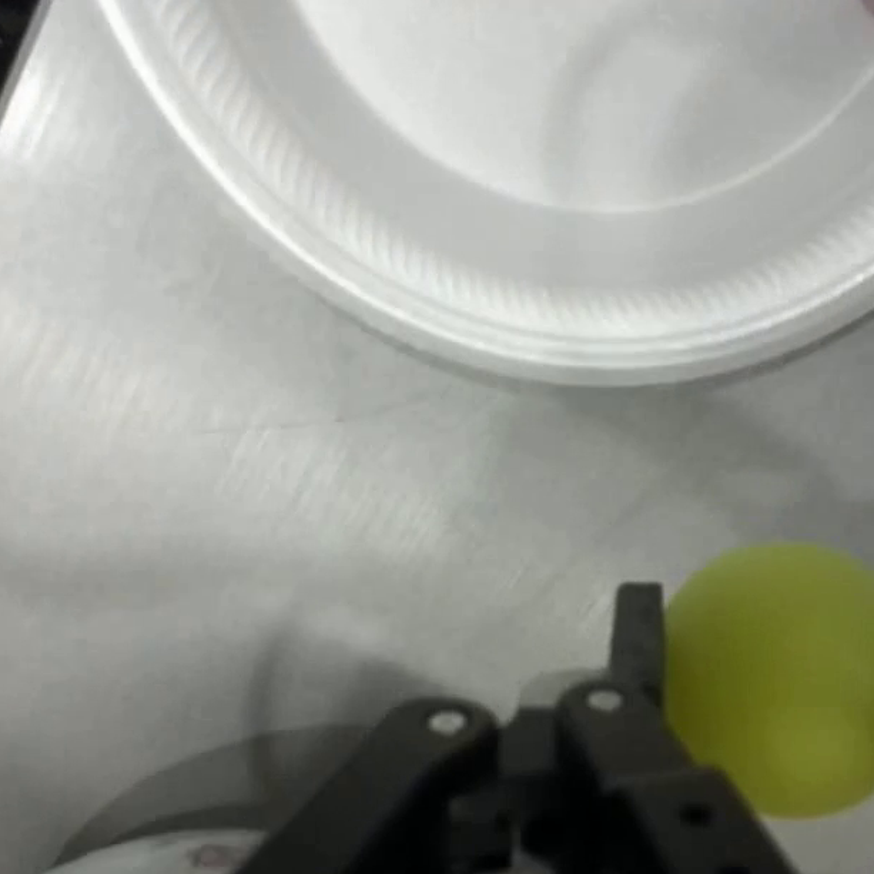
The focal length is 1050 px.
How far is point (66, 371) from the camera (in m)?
0.25
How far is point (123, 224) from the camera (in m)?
0.24
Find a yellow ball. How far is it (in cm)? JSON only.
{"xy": [793, 700], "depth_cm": 15.0}
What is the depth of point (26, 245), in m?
0.24
